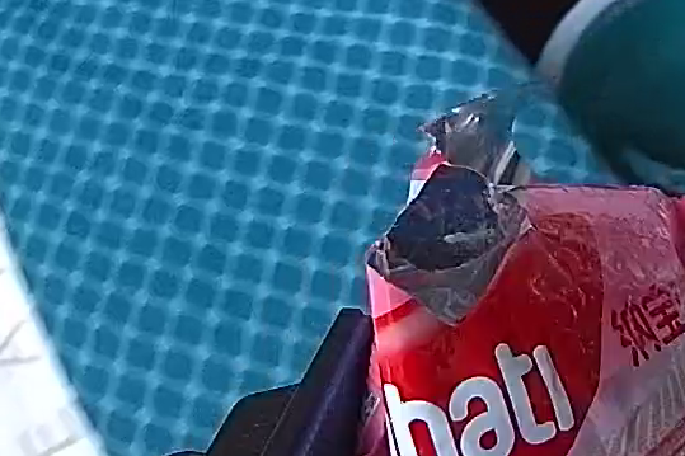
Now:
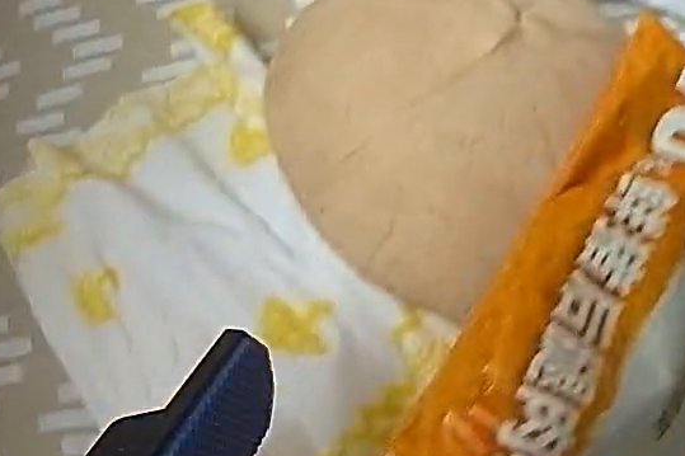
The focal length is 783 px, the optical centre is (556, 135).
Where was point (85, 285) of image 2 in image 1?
out of view
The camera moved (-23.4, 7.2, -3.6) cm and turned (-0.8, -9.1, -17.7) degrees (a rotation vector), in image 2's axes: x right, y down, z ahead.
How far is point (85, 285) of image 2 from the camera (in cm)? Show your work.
Match in image 1: out of view, so can't triangulate
Depth ~ 15.0 cm
